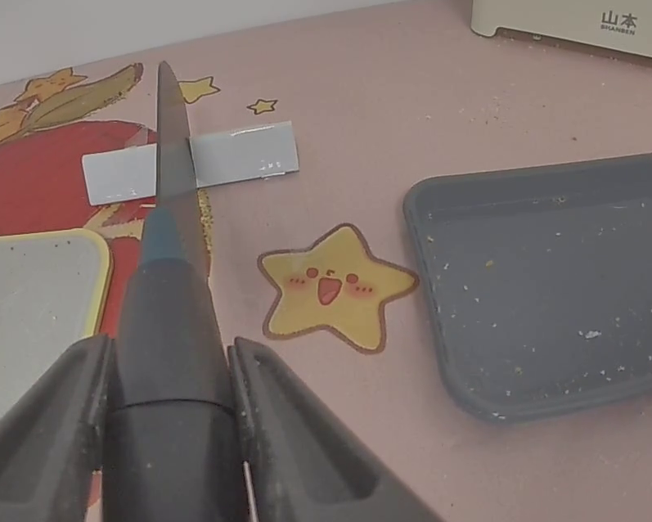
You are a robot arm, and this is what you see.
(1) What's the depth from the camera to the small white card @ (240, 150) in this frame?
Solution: approximately 8.2 in
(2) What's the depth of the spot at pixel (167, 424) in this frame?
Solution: approximately 2.8 in
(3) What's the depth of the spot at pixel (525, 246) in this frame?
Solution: approximately 7.3 in
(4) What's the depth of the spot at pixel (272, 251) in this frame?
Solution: approximately 7.5 in
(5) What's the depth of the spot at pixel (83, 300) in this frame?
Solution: approximately 6.5 in
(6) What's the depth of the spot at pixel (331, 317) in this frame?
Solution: approximately 6.7 in
